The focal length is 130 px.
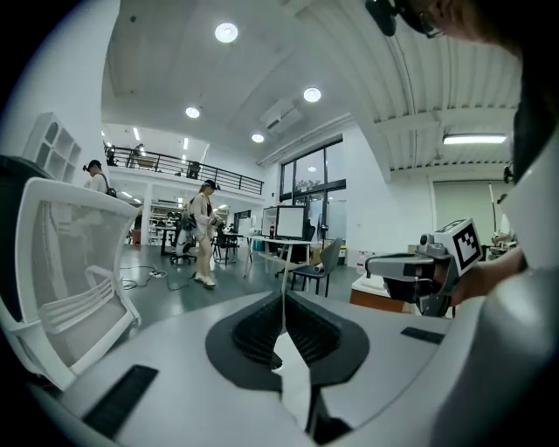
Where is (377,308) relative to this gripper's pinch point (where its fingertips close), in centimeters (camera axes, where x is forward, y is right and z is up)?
(62.2, 67.2, -53.5)

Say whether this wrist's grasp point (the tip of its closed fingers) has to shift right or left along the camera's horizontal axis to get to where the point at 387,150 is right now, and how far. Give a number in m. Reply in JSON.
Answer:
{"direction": "right", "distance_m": 2.179}

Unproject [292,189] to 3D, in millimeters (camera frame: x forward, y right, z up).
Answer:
(5795, 437, 1640)

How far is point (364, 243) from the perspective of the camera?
3323mm

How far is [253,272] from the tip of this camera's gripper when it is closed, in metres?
2.658

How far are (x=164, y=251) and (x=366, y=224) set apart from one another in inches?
221.28

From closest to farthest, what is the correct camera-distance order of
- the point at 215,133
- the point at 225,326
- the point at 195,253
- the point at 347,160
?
the point at 225,326, the point at 195,253, the point at 347,160, the point at 215,133

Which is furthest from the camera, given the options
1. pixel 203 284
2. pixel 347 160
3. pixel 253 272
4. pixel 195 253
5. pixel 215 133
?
pixel 215 133

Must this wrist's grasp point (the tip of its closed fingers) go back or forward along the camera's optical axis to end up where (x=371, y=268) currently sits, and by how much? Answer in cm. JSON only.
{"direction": "forward", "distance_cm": 6.9}

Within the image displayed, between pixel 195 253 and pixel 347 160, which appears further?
pixel 347 160

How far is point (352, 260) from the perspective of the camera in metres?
3.490

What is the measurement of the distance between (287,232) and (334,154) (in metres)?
4.290

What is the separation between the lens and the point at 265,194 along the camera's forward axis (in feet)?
21.923

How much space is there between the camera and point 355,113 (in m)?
1.254

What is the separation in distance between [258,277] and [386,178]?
396.0cm

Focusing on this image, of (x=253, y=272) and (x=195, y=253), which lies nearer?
(x=253, y=272)

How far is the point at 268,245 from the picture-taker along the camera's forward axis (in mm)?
2410

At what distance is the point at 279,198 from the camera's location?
6239 millimetres

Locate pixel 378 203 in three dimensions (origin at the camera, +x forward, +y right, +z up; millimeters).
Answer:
(3135, 2633, 619)

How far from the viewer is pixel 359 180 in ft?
11.609

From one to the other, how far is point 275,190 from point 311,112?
3.649 meters

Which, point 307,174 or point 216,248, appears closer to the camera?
point 216,248

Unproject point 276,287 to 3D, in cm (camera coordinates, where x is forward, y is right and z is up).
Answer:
(191.4, -9.1, -93.9)

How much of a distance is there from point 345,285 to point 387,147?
9.292 feet

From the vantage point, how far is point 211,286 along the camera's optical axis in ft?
5.590

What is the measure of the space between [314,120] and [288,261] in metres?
5.311

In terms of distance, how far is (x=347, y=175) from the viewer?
3827 millimetres
